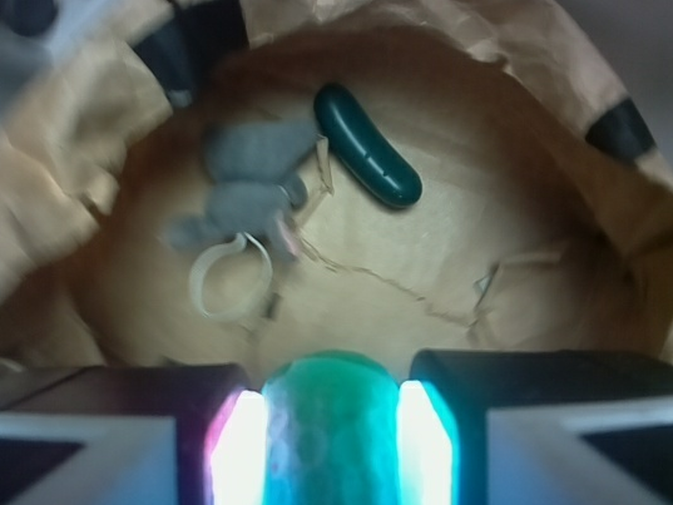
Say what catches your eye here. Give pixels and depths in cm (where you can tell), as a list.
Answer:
- grey plush toy [251, 176]: 21.1 cm
- green ball [332, 432]
- brown paper bowl [559, 75]

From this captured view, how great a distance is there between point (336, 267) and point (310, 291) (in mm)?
19

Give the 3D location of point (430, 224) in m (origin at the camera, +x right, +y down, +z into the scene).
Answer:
(0.053, -0.015, 0.235)

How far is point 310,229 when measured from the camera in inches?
8.99

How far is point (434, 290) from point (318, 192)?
83mm

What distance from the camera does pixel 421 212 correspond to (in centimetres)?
23.4

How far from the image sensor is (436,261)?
23.3cm

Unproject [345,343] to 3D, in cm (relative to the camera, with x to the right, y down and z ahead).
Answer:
(0.5, 5.0, 22.7)

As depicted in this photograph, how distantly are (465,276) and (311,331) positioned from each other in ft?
0.295

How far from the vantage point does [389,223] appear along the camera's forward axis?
0.232 metres

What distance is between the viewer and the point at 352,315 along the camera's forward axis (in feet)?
0.749

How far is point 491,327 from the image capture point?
226 millimetres

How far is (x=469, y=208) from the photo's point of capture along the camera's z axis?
0.237 meters

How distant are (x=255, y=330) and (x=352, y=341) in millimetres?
54

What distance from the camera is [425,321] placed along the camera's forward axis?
0.231m
